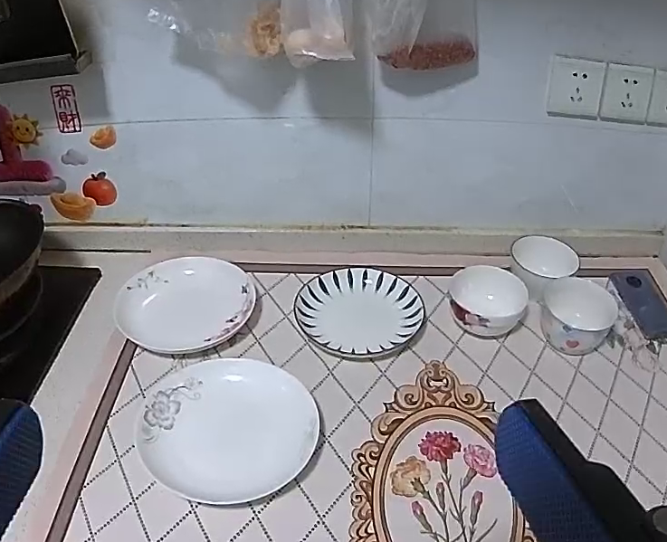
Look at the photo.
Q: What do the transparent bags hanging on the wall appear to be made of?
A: The hanging bags appear to be made of thin, clear plastic.
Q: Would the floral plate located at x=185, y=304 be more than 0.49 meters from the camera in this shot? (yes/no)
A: yes
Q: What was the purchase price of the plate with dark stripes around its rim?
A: The photo cannot show that.
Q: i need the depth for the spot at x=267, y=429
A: 0.631 meters
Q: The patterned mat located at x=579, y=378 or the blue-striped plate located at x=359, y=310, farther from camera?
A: the blue-striped plate
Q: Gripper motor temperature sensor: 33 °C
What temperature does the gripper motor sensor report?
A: 33 °C.
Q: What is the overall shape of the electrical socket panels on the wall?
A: Roughly square.
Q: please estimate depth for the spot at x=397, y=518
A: 0.539 meters
